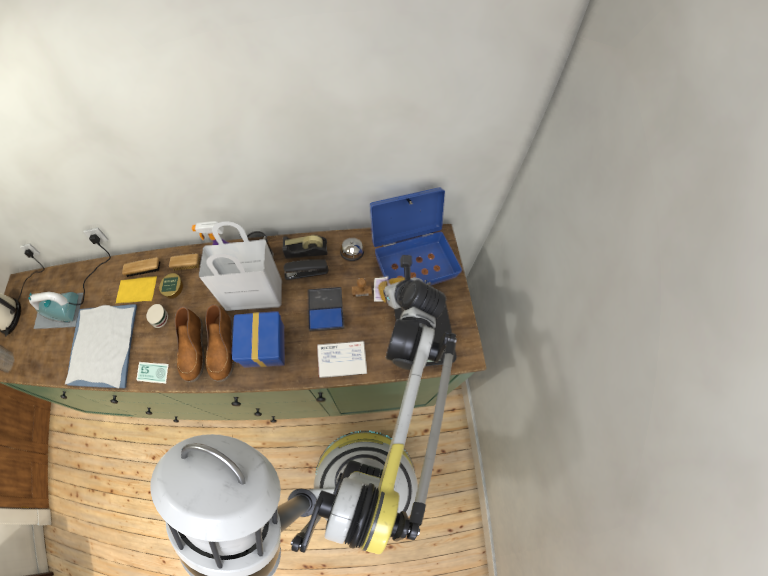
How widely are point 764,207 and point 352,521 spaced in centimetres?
74.4

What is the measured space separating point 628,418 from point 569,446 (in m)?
0.291

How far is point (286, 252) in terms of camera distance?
3.778ft

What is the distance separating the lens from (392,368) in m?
1.032

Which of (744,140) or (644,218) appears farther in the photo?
(644,218)

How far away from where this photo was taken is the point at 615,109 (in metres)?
0.586

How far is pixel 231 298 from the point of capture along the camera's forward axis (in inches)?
39.92

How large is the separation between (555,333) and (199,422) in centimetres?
184.0

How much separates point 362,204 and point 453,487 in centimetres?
148.9

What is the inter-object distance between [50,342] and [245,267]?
3.149ft

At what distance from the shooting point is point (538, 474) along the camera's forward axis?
103.9 cm

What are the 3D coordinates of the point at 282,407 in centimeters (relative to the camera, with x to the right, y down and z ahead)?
(-41.7, 49.1, 135.1)

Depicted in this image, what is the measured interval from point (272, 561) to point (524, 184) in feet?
3.823

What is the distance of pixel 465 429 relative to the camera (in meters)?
1.794

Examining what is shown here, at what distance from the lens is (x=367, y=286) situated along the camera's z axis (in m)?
1.133

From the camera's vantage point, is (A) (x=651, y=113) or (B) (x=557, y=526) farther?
(B) (x=557, y=526)

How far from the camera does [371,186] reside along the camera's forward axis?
1100 millimetres

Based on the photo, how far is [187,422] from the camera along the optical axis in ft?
5.592

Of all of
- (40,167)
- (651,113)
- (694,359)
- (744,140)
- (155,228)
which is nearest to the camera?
(744,140)

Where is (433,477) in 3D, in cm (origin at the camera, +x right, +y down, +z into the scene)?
(26.1, 100.1, 166.7)

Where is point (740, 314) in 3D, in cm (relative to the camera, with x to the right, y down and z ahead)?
(56.4, 4.2, 35.2)

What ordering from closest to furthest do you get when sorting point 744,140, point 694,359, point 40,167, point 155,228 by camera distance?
point 744,140
point 694,359
point 40,167
point 155,228

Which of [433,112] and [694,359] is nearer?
[694,359]
